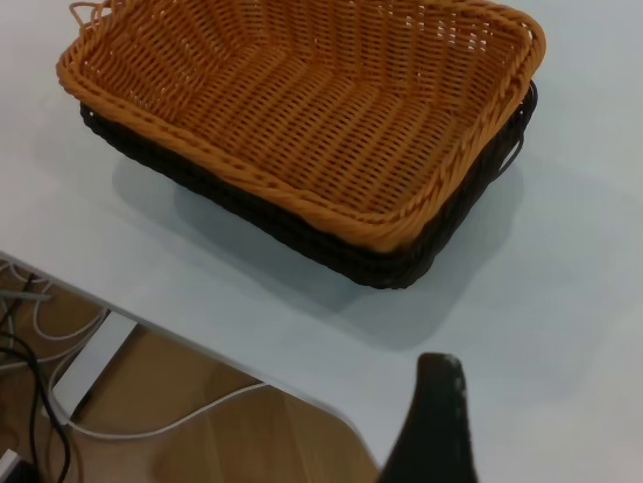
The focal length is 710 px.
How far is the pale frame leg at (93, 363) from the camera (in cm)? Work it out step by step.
Actual size ≈ 6.0 cm
Edges: (79, 353), (103, 370)
Apparent size = √((103 - 79)² + (370 - 353)²) = 29 px
Distance = focal length · actual size / apparent size = 710 · 6.0 / 29 = 146.9 cm
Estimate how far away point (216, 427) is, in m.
1.285
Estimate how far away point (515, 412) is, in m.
0.479
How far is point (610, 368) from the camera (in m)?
0.492
